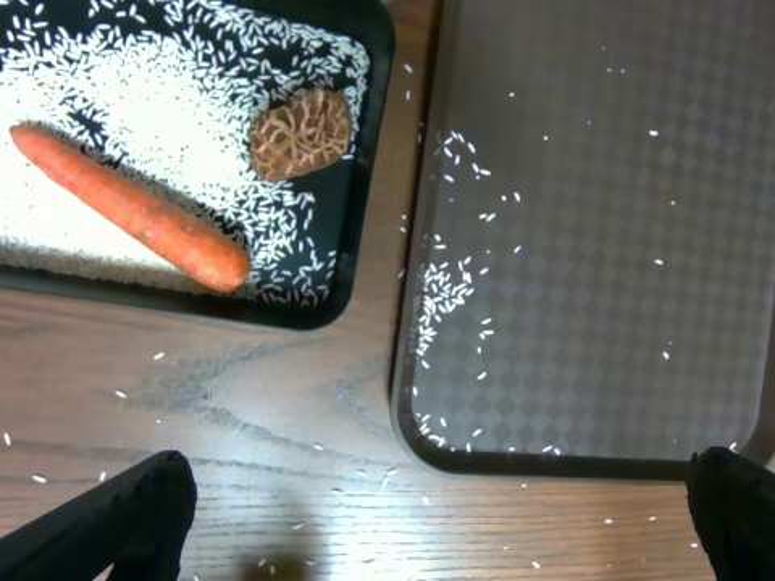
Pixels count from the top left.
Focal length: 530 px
(1) Relative to my gripper, is the black tray at (641, 299) on the left or the right?
Solution: right
(2) Relative to my gripper, is the orange carrot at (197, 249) on the left or the right?
Solution: left
(3) How much does the wrist need to advance for the fingertips to be even with the orange carrot? No need to be exact. Spell it out.
Solution: nineteen centimetres
(4) what depth is the black tray at (641, 299) at
No need to be exact. Spell it out.
Solution: thirty-seven centimetres
